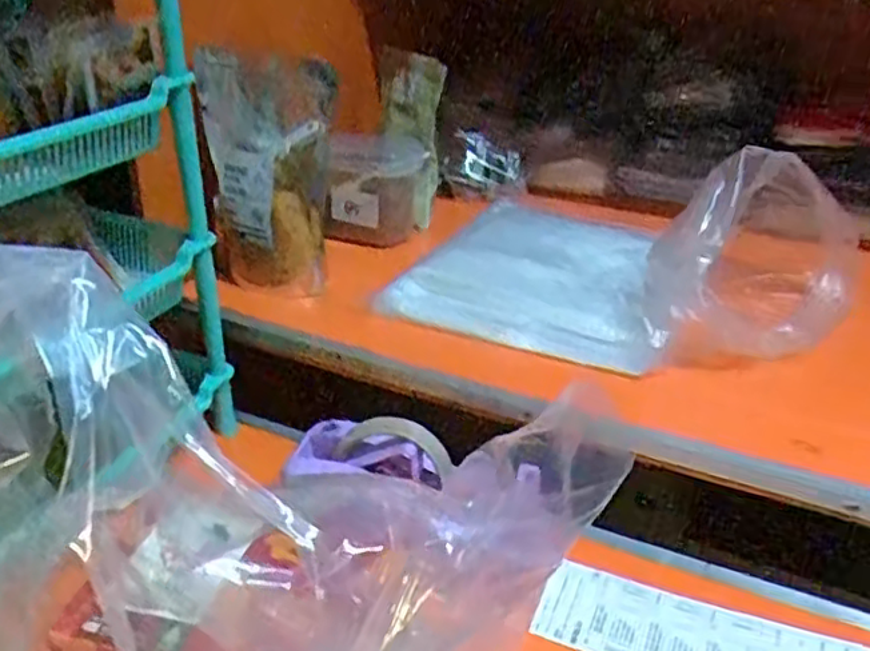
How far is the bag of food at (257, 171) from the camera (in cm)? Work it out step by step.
Edge pixels: (268, 54), (252, 288)
Real size ~ 23.4 cm
Apparent size = sqrt((268 - 252)**2 + (288 - 54)**2) = 235 px
Focal length ~ 790 px
Distance from the camera = focal length * real size / apparent size = 790 * 23.4 / 235 = 78.7 cm
